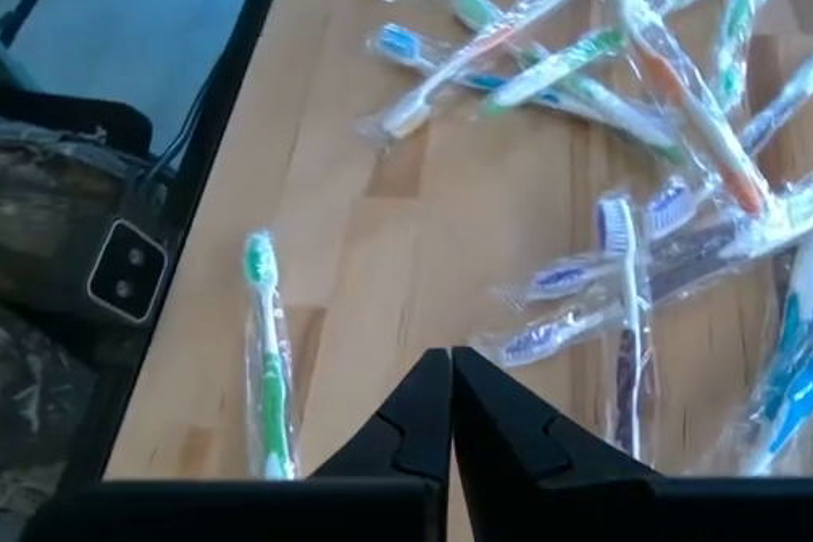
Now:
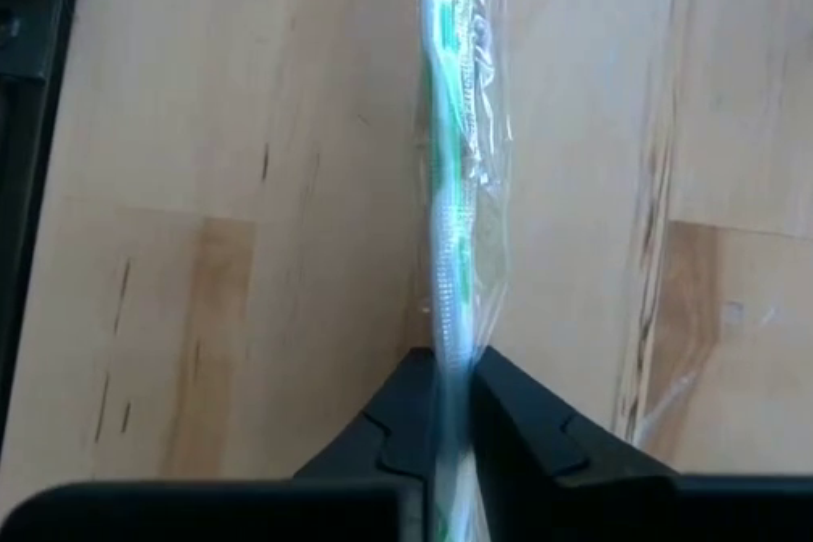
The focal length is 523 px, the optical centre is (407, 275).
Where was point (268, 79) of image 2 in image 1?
[222, 380]
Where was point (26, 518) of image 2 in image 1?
on the gripper
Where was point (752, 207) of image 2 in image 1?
hidden
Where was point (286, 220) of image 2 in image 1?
[220, 439]
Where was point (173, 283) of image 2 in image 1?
[170, 466]
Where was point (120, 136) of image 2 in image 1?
[160, 403]
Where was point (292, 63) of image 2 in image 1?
[232, 374]
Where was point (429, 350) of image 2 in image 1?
on the gripper
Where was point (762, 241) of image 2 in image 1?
hidden
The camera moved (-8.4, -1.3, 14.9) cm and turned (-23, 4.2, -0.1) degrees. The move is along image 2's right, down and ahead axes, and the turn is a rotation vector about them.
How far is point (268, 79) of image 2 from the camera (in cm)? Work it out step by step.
Match in image 1: (222, 380)
Lens distortion: small
Without the rotation = (222, 380) rotated by (23, -4.2, 0.1) degrees = (177, 167)
Parallax in x = 177 - 268 = -91 px
Pixels from centre = 177 - 407 = -230 px
Depth = (focal length * move right - pixels from centre * move ahead) / parallax = (523 * (-8.4) - (-230) * 14.9) / (-91) = (-4393.2 - (-3427)) / (-91) = -966.2 / (-91) = 10.6 cm
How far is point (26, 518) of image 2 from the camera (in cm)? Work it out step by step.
Match in image 1: it moves with the camera, so can't triangulate
Depth by eye ~ 3.4 cm
